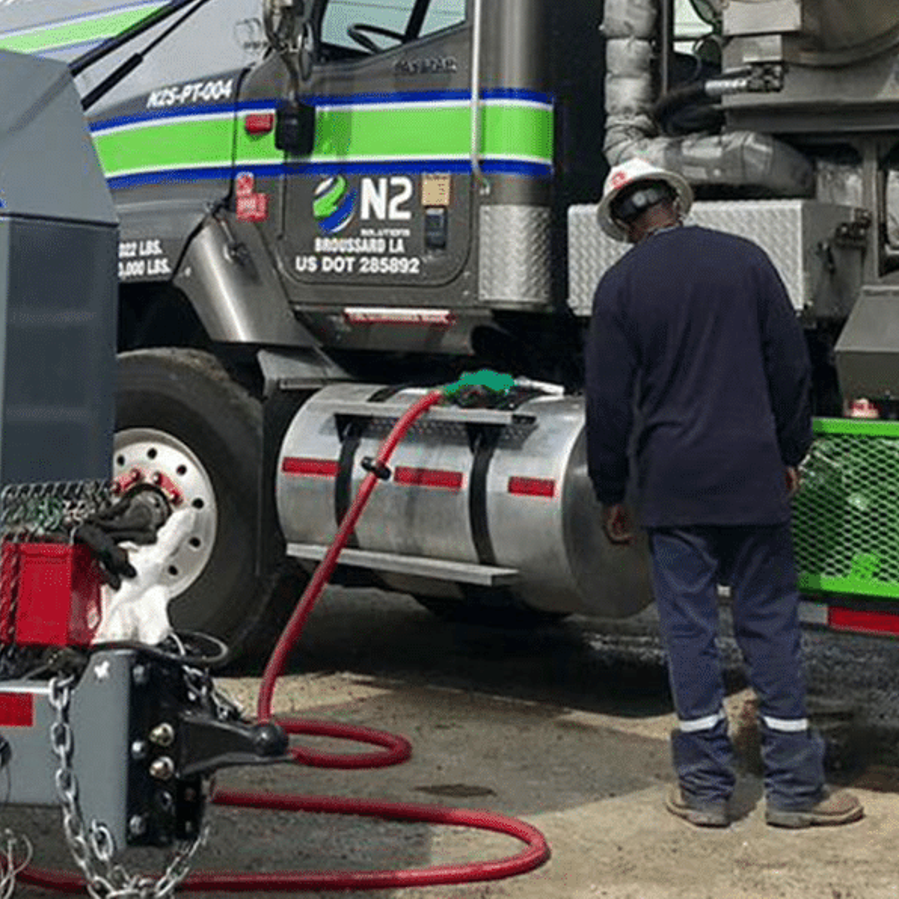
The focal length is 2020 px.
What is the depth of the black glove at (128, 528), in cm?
394.0
